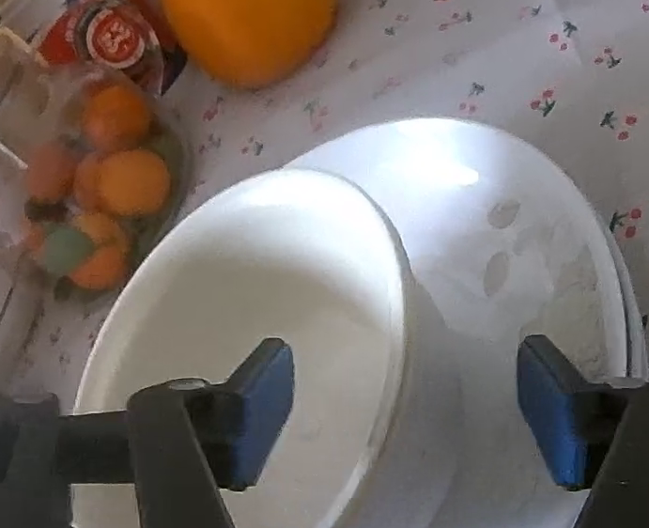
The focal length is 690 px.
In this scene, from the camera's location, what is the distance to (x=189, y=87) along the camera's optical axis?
1.392ft

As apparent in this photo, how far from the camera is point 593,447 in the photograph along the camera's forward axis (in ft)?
0.298

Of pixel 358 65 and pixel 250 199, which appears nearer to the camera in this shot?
pixel 250 199

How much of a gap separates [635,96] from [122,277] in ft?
0.865

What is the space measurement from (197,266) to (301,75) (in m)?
0.209

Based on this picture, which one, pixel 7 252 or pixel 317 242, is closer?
pixel 317 242

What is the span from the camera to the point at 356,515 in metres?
0.109

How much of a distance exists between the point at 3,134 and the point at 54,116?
29 mm

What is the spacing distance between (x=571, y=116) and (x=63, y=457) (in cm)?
21.1

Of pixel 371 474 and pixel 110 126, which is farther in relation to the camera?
pixel 110 126

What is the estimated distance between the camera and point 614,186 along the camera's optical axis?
21.1 cm

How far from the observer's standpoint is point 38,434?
8.3 centimetres

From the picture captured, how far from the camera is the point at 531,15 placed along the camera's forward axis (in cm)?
27.8

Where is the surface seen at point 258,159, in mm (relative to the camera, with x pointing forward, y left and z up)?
(343, 33, 51)

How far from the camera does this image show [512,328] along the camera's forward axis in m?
0.182

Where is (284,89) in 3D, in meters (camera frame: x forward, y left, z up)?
(0.368, 0.022, 0.092)

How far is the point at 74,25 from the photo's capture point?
378mm
